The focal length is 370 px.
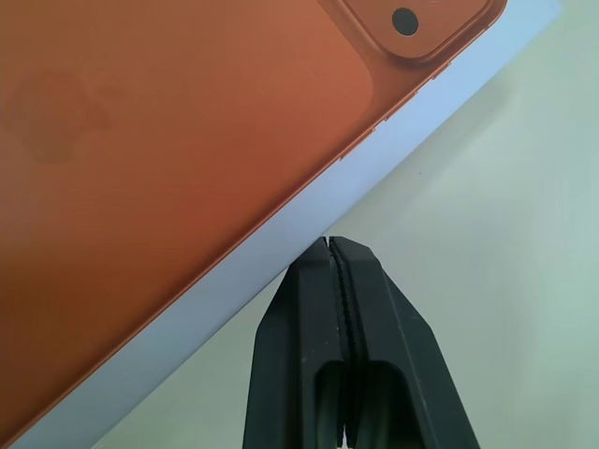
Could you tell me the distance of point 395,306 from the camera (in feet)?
0.226

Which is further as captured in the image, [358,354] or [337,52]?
[337,52]

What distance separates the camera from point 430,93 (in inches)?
3.39

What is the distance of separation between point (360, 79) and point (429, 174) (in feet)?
0.206

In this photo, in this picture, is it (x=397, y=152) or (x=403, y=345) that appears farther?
(x=397, y=152)

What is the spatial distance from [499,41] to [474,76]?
1.1 cm

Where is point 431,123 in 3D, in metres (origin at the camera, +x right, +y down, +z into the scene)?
(0.034, -0.025, 0.091)

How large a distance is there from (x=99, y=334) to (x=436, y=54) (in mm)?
106

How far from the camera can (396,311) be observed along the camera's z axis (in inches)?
2.66

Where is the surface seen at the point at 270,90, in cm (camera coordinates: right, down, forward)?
(-0.6, -3.5, 9.7)

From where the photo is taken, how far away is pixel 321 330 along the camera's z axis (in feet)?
0.207

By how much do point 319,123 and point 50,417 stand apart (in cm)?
8.6

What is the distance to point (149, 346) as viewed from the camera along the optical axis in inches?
2.92

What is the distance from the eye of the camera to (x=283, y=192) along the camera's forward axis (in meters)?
0.091

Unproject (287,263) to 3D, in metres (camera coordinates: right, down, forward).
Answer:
(-0.002, 0.008, 0.080)

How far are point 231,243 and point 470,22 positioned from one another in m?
0.082

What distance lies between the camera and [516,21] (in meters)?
0.092

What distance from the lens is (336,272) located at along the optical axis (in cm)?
8.1

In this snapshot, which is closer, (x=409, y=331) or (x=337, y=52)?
(x=409, y=331)

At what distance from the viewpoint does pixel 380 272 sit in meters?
0.076
